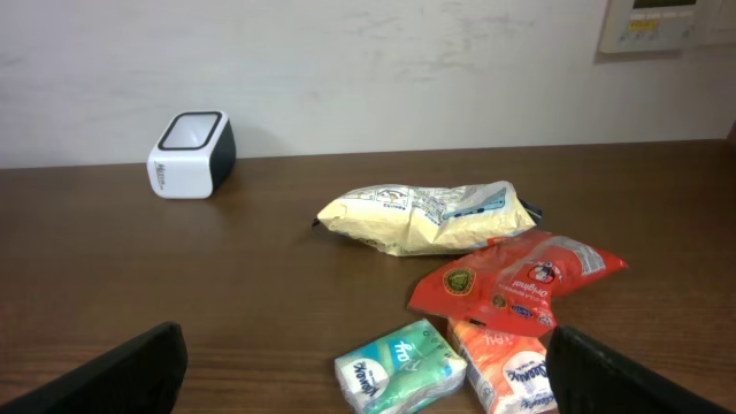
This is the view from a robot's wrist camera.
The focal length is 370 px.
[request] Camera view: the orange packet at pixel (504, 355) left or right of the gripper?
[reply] Right, that's it.
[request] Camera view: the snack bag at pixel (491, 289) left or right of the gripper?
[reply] Right, that's it.
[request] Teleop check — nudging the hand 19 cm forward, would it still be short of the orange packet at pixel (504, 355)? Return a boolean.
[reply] False
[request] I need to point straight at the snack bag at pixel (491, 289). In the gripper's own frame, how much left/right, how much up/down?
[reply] Move the gripper 9.3 cm to the right and 10.0 cm down.
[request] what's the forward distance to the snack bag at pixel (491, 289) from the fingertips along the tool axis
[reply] 15.4 cm along the approach axis.
